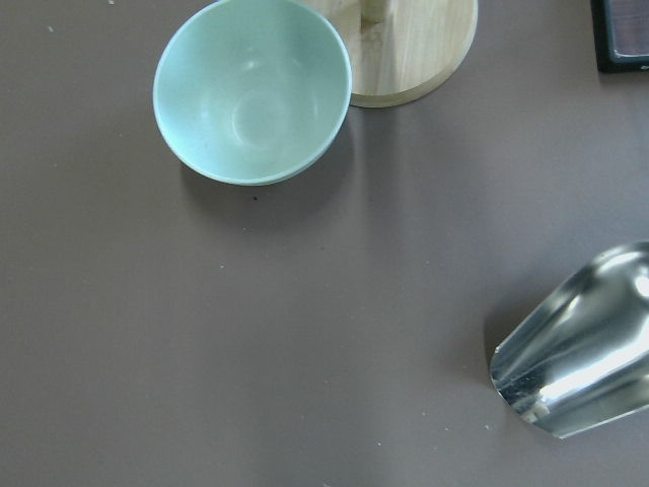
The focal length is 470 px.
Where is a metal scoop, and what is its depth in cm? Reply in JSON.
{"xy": [571, 369], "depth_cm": 30.5}
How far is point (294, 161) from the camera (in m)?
0.343
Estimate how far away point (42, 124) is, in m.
0.386
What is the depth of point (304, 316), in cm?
34.7
